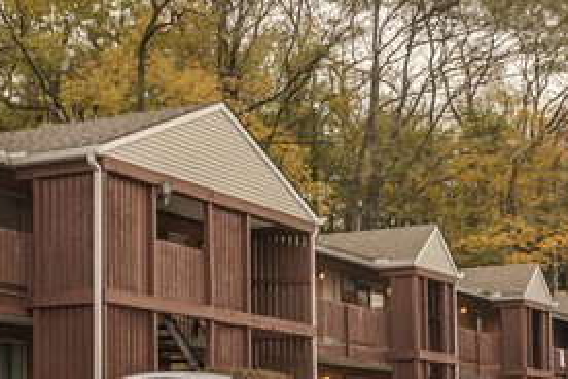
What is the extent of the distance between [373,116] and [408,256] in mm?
14813

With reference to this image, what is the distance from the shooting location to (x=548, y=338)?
52.9 m

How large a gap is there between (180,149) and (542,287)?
2555 centimetres

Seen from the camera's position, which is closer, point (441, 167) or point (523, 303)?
point (523, 303)

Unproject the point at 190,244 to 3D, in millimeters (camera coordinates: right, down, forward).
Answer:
(-2112, 1234, 33611)

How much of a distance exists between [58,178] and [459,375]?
22.8 meters

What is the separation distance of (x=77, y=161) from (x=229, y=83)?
23.3m

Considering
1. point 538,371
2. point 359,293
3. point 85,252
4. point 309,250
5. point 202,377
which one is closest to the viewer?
point 202,377

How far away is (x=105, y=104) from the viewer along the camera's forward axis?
4821 centimetres

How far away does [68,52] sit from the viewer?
169 ft

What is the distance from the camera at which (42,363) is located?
26594mm

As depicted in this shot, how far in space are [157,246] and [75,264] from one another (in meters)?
2.31

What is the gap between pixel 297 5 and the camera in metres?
53.0

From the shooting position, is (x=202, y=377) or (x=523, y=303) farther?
(x=523, y=303)

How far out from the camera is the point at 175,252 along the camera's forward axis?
96.1 ft

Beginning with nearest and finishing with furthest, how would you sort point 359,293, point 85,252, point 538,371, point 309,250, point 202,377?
point 202,377, point 85,252, point 309,250, point 359,293, point 538,371

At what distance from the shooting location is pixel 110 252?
26862mm

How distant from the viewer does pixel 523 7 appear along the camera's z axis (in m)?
57.7

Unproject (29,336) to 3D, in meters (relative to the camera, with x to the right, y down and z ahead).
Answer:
(-4.95, 2.87, 29.05)

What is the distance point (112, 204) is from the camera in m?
27.1

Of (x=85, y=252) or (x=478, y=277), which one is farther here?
(x=478, y=277)

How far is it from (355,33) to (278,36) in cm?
305

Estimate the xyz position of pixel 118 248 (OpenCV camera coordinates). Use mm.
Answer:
(-3013, 1071, 27142)
